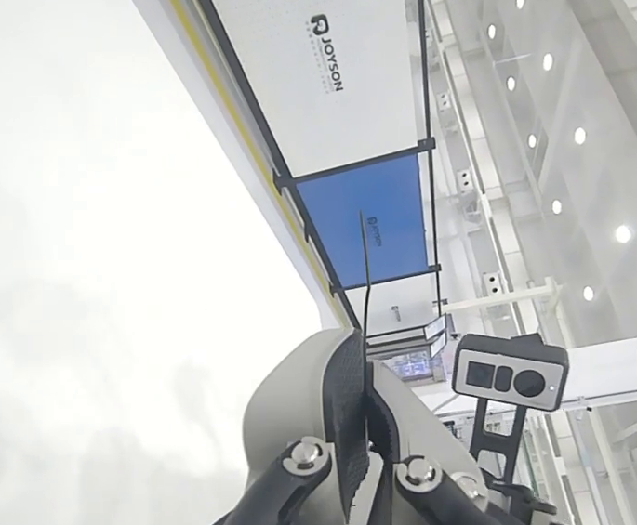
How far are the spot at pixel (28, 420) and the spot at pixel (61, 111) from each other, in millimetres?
Around 191 mm, point to point.
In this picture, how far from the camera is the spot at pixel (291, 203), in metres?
I'd say 3.001 m.
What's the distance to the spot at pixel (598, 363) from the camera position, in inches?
Maybe 106.8 in.
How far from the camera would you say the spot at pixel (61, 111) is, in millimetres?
Roughly 300 mm from the viewpoint.
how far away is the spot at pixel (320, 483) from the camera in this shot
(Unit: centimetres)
About 8.2 cm from the camera.
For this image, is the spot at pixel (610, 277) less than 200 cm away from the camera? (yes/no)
No
